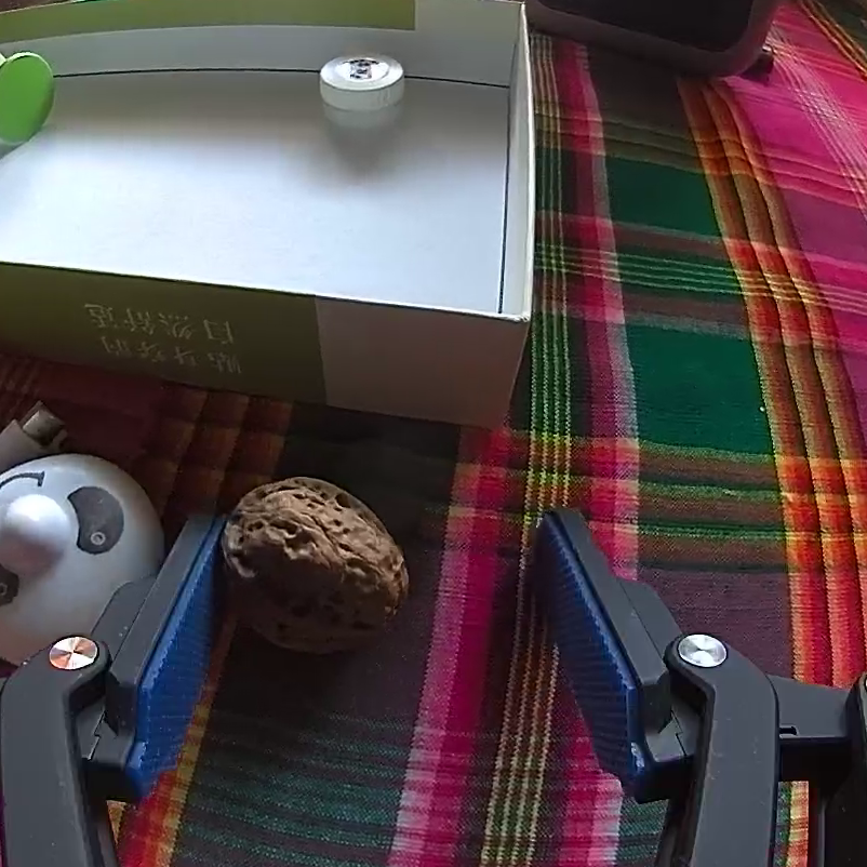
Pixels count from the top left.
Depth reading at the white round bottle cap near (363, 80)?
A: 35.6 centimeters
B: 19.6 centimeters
B
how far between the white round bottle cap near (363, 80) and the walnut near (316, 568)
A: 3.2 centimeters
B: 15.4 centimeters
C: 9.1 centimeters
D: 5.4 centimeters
B
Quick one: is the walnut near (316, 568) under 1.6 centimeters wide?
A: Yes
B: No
B
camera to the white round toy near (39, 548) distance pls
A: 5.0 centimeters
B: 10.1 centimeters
B
